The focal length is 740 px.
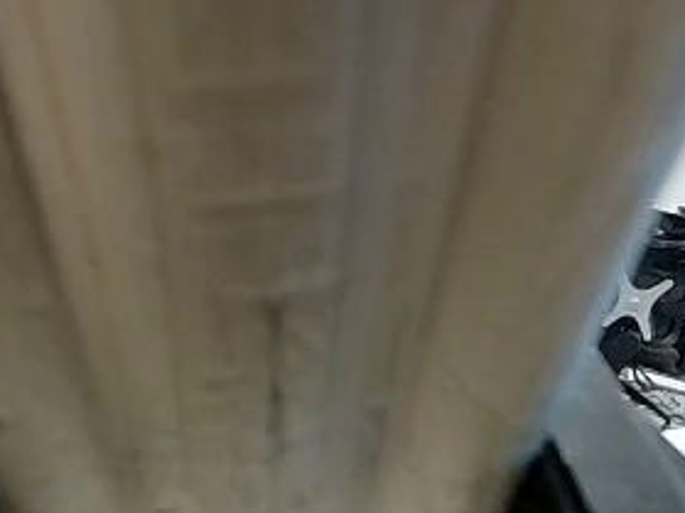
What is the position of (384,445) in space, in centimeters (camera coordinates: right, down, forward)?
(0.3, 1.4, 5.6)

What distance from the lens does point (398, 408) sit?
0.054 metres

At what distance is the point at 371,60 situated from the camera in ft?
0.124

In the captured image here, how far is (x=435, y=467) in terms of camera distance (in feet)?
0.194

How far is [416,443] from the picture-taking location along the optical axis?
57 millimetres

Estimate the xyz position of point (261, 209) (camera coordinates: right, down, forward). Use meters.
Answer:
(-0.005, -0.003, 0.041)

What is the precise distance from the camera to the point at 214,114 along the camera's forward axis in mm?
38

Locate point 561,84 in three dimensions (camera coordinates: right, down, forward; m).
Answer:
(0.011, -0.009, 0.041)

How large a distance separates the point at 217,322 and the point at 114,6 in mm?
21

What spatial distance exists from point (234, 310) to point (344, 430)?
0.014 meters

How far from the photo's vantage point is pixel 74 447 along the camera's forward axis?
0.178ft

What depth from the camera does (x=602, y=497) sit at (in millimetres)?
60

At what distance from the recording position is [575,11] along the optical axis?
39 mm

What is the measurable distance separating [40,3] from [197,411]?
29 mm

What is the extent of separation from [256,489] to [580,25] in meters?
0.039

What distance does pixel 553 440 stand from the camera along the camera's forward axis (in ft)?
0.208
